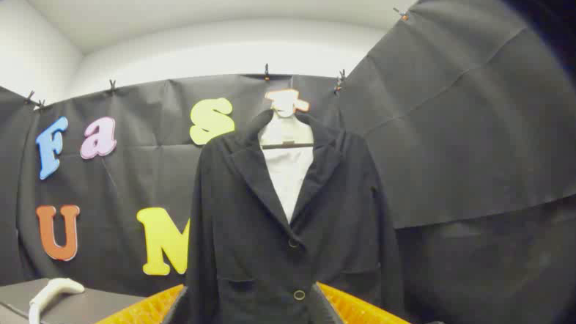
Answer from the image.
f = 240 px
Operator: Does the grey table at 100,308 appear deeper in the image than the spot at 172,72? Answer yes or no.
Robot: No
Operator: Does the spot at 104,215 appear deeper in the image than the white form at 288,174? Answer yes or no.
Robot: Yes
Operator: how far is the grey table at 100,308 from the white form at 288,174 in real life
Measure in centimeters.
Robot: Approx. 61.0 centimeters
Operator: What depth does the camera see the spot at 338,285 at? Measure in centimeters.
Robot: Approx. 41.8 centimeters
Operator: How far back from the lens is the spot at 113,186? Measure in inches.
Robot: Approx. 30.5 inches
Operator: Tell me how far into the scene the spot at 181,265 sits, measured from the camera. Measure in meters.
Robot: Approx. 0.727 meters
